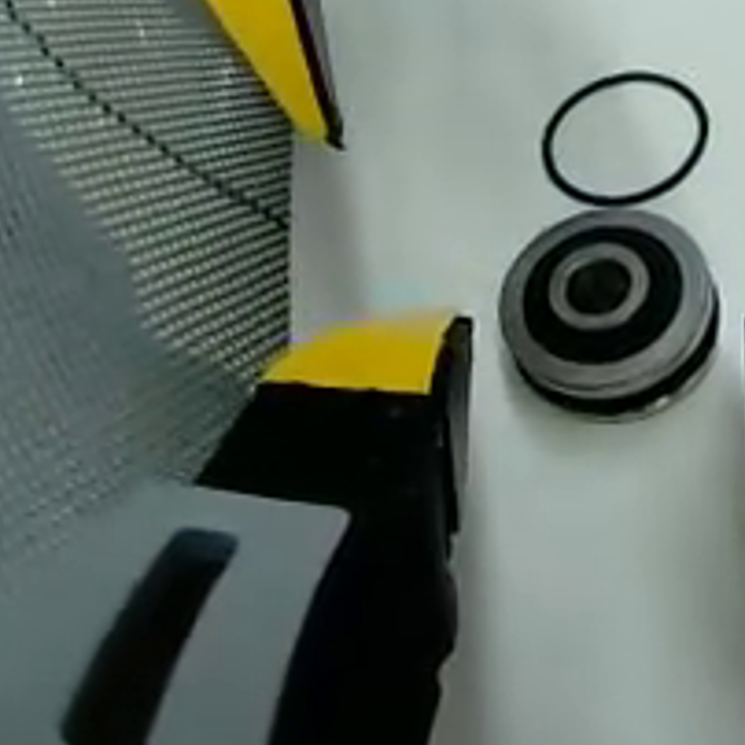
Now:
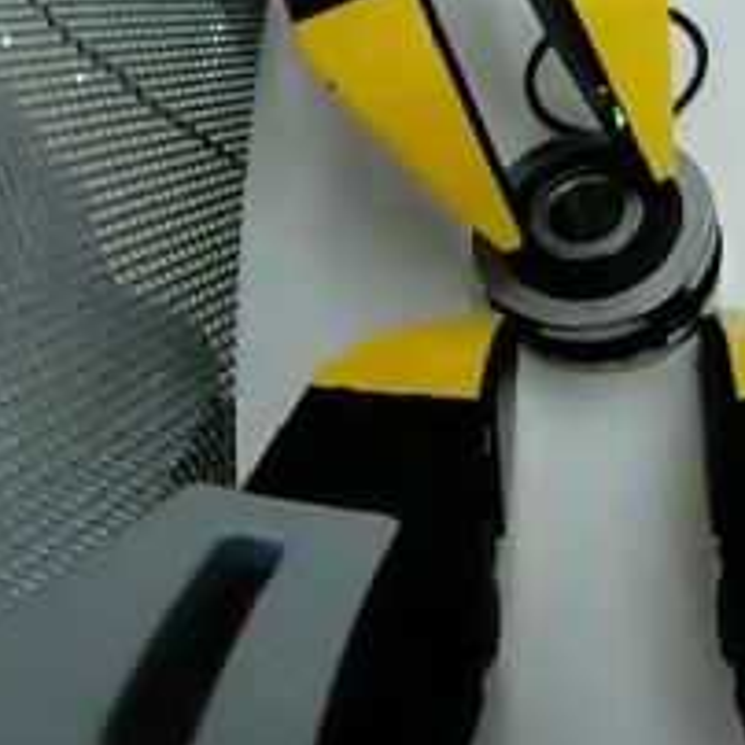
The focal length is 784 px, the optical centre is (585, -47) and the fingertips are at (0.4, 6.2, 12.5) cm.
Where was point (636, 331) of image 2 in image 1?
[648, 387]
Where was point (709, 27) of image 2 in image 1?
[709, 98]
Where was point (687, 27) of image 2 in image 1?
[689, 95]
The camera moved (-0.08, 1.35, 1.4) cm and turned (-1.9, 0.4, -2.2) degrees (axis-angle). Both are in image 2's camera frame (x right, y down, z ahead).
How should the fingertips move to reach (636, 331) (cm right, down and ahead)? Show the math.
Same point in image 1: (648, 387)
Lens distortion: too large to triangulate
Depth ~ 11.1 cm
Right of the camera ~ 0.8 cm
Down from the camera ~ 5.9 cm
From the fingertips = (right, down, depth) - fingertips = (0.8, 5.9, 11.1) - (0.4, 6.2, 12.5) = (0.4, -0.3, -1.4) cm
Would the fingertips close on that exact spot? yes
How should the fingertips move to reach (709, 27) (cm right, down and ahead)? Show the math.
Same point in image 1: (709, 98)
Lens distortion: small
With the camera's turn undone = (709, 98) rotated by (1.9, -0.4, 2.2) degrees = (698, 76)
Parallax in y = 76 - 27 = 49 px
Pixels from centre = 76 - (-47) = 123 px
Depth = (focal length * move down - pixels from centre * move ahead) / parallax = (784 * 1.35 - 123 * 1.4) / 49 = (1058.4 - 172.2) / 49 = 886.2 / 49 = 18.1 cm
Right of the camera = (x - centre x) * depth / focal length = (709 - 585) * 18.1 / 784 = 2.9 cm
Down from the camera = (y - centre y) * depth / focal length = (27 - (-47)) * 18.1 / 784 = 1.7 cm
From the fingertips = (right, down, depth) - fingertips = (2.9, 1.7, 18.1) - (0.4, 6.2, 12.5) = (2.5, -4.5, 5.6) cm
Would the fingertips close on that exact spot? no
